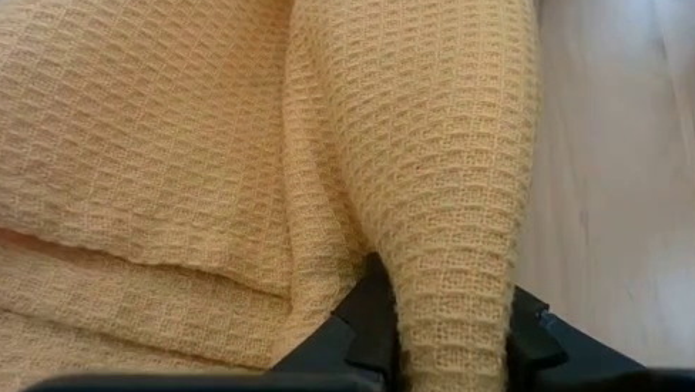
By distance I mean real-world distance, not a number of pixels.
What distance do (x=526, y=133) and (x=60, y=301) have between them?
0.329ft

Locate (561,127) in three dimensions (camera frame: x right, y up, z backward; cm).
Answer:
(8.5, 2.7, -17.6)

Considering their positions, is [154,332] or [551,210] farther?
[551,210]

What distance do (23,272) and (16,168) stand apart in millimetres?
22

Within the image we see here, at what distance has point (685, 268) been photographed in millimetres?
156

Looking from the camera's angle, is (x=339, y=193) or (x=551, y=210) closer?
(x=339, y=193)

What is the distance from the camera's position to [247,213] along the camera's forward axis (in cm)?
11.9

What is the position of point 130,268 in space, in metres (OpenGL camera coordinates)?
(-0.049, -0.016, -0.107)

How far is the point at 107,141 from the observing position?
0.362ft

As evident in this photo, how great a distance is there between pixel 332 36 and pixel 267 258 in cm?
5.5

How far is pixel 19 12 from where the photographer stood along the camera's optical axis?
10.7 cm

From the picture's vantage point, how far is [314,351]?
0.063 m

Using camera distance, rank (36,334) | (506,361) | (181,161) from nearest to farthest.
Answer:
(506,361) → (36,334) → (181,161)

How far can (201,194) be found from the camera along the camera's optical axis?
11.7cm

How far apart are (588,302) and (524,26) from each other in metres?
0.092

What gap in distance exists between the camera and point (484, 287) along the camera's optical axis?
2.78 inches

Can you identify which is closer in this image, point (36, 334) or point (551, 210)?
point (36, 334)

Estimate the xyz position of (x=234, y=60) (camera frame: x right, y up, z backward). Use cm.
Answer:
(-3.1, 3.8, -13.1)

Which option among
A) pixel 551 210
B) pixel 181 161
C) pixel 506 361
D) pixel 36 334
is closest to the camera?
pixel 506 361

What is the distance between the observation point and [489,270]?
0.072 metres

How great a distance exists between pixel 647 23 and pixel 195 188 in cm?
24.6

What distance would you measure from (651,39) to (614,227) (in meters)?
0.132

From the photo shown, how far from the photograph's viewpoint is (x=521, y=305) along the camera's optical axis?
7.4 centimetres
